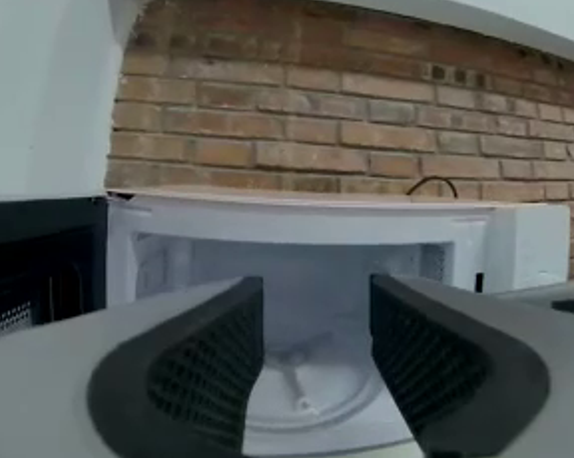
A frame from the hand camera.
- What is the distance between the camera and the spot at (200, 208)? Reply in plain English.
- From where the picture was taken, the spot at (200, 208) is about 23.4 cm away.
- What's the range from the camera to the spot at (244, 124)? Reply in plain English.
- The range from the camera to the spot at (244, 124) is 57.6 cm.
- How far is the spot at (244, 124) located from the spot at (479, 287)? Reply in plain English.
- The Euclidean distance from the spot at (244, 124) to the spot at (479, 287) measures 49.1 cm.
